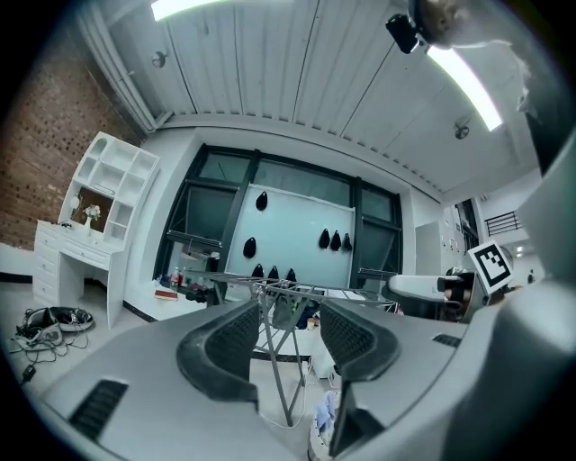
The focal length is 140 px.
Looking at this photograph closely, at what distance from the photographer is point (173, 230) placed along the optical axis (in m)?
1.544

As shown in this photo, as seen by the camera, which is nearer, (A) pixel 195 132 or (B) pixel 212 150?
(A) pixel 195 132

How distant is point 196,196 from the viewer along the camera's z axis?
1.749m

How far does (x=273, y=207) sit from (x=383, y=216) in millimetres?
1930

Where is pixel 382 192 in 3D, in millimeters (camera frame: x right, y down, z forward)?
(1677, -725, 2169)

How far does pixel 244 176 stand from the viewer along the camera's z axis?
1.756 metres

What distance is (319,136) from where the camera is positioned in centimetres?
168.4

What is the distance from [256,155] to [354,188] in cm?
163.4

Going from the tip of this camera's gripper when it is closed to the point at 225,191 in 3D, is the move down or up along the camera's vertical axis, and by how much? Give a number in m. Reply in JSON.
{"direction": "up", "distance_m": 0.625}

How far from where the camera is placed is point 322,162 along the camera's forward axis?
1.943 m

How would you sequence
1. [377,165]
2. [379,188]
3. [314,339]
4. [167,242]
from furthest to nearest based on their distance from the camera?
1. [379,188]
2. [377,165]
3. [167,242]
4. [314,339]

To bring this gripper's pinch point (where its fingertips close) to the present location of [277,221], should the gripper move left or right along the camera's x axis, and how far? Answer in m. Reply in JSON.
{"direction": "left", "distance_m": 0.178}

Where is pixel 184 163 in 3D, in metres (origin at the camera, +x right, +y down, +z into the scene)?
(-1.512, -0.972, 1.521)

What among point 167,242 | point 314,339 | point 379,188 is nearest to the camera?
point 314,339

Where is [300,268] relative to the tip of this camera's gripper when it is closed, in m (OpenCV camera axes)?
(0.115, 0.421, 1.587)

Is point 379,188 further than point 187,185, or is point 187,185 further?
point 379,188

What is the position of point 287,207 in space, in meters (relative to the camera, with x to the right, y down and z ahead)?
(-0.041, -0.333, 1.848)

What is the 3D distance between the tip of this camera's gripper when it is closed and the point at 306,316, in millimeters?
1557

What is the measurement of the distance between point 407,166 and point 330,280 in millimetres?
2298

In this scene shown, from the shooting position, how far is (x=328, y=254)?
1788 millimetres

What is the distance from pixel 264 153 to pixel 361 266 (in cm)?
230.1

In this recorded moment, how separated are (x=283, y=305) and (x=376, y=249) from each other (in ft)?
5.374

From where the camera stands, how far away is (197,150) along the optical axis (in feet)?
5.627

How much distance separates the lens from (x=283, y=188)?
195.4 cm

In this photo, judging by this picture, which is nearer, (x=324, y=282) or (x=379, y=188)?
(x=324, y=282)

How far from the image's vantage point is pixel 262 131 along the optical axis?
5.323 feet

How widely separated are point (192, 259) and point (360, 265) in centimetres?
243.3
